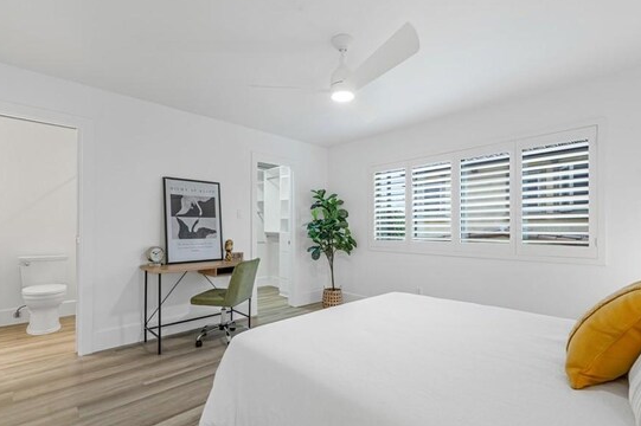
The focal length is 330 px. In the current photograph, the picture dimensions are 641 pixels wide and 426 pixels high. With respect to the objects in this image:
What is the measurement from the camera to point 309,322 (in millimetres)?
1899

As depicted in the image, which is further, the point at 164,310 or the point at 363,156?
the point at 363,156

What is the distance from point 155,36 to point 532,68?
2.90 m

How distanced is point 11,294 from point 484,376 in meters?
5.10

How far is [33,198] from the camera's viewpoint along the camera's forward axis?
4.23 metres

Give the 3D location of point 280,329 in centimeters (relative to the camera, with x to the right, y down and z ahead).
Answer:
(-21, 63, 176)

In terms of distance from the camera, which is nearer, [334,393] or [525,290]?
[334,393]

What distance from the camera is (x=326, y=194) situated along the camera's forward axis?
213 inches

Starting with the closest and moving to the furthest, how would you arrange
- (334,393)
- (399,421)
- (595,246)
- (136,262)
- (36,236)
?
(399,421) < (334,393) < (595,246) < (136,262) < (36,236)

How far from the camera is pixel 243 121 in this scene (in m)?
4.13

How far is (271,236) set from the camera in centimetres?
655

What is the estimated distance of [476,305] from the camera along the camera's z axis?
223 cm

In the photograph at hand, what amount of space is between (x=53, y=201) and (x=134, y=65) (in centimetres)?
271

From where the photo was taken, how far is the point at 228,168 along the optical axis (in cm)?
417

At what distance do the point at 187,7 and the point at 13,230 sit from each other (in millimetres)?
3814

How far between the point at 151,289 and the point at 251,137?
2.20 meters

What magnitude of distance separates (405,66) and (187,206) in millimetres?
2681

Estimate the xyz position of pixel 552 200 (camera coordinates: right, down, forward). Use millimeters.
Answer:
(2229, -115, 3112)

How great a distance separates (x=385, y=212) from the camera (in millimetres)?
4639

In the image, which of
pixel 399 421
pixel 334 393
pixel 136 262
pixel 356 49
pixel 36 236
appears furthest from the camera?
pixel 36 236

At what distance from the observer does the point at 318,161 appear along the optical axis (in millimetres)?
5318

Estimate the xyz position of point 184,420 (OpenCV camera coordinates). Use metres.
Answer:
(-0.84, 1.28, 2.01)
